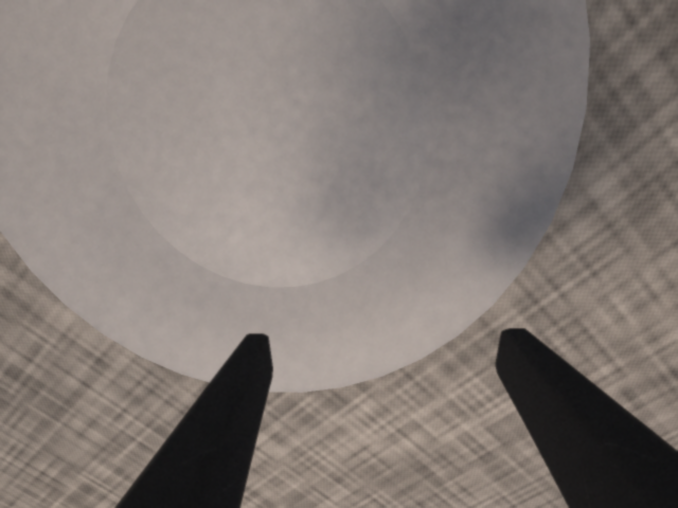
Checking: how far is the plate seen at x=286, y=169 from the spot at x=433, y=78 (metres)? Roughly is fine.
0.07m.

is the spot at x=361, y=18 behind the spot at x=249, y=308 depth-wise
True or false?
False.

So is the plate seen at x=286, y=169 further from the camera than 0.1m, would you say? True or false?
True.

Identify whichever of the spot at x=143, y=246 and the spot at x=433, y=78 lies farther from the camera.
The spot at x=143, y=246.

Looking at this photo, what's the depth of the spot at x=349, y=374 (metres)? Roughly is fine.
0.17m.

